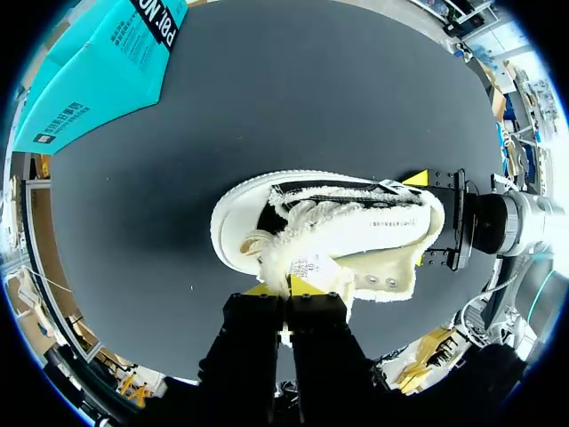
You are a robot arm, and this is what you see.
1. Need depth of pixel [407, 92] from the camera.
approx. 20.0 centimetres
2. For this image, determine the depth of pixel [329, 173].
approx. 19.7 centimetres
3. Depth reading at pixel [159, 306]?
approx. 19.4 centimetres
